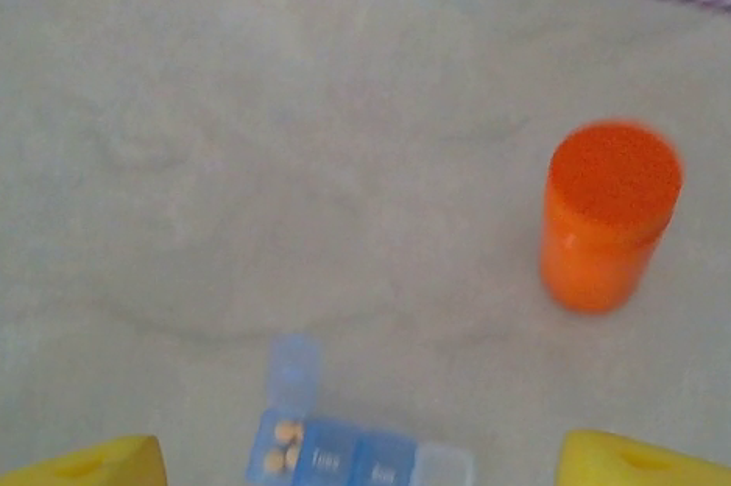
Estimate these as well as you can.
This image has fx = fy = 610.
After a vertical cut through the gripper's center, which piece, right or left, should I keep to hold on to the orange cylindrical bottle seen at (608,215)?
right
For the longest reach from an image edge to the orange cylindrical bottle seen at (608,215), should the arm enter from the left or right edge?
left
